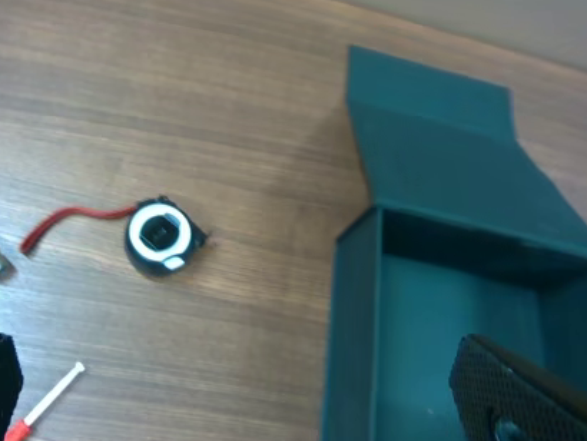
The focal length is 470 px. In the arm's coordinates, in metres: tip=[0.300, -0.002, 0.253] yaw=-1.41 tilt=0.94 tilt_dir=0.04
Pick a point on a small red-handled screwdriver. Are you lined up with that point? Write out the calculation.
Small red-handled screwdriver: at (56, 391)
Where the gripper would land if lowered straight down: (171, 406)
Gap right in the picture: about -0.082 m
Gap up in the picture: about 0.007 m
Picture right, in the arm's axes = (cos(yaw), sin(yaw)) = (cos(-1.41), sin(-1.41)) = (0.160, -0.987)
Picture up, in the arm's axes = (-sin(yaw), cos(yaw)) = (0.987, 0.160)
Move = gap right * picture right + gap up * picture up = -0.082 * (0.160, -0.987) + 0.007 * (0.987, 0.160) = (-0.006, 0.082) m
New position = tip + move = (0.300, -0.002) + (-0.006, 0.082) = (0.294, 0.080) m
Distance to move = sqrt((-0.006)^2 + 0.082^2) = 0.082 m
Lined up (within 0.02 m)? 0.082 >= 0.02, so no
